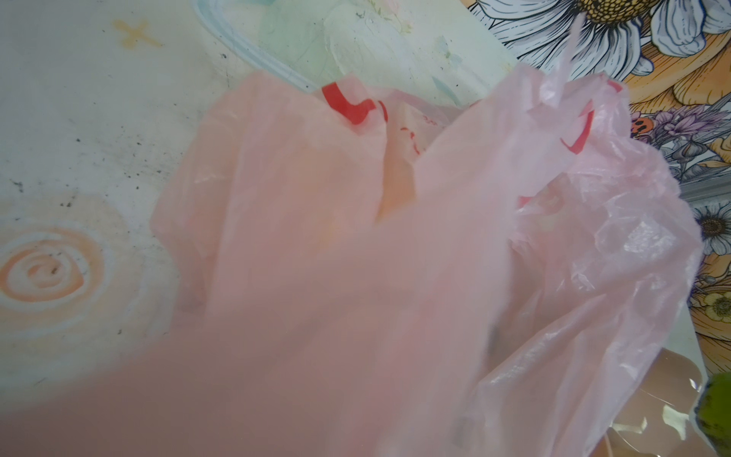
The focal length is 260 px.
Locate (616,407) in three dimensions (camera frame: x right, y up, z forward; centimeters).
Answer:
(16.6, -11.2, 16.4)

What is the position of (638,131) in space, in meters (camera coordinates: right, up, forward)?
(0.572, 0.166, 0.519)

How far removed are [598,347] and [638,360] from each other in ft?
0.068

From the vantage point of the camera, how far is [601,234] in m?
0.190

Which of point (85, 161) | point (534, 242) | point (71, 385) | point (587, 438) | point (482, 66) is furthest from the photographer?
point (482, 66)

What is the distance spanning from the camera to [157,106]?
0.493 feet

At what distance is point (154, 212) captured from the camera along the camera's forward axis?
0.134 meters

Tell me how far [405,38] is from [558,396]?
0.335 metres

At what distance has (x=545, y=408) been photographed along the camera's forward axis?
173mm

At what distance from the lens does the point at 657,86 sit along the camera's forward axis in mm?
439

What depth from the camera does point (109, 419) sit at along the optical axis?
10.8cm

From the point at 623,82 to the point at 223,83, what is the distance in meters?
0.630

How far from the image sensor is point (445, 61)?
32.0cm

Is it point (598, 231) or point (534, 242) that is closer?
point (598, 231)

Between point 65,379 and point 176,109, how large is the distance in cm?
13.4

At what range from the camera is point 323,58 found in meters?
0.223

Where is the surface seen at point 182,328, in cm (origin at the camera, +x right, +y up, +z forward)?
(-8.7, -5.1, 12.8)

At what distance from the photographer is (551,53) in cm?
42.7

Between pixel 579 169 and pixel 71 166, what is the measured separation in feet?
1.028

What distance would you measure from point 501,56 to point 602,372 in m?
0.419

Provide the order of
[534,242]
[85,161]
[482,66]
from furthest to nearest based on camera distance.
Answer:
[482,66] > [534,242] > [85,161]

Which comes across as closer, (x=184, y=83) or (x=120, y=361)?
(x=120, y=361)

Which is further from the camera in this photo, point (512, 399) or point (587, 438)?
point (512, 399)
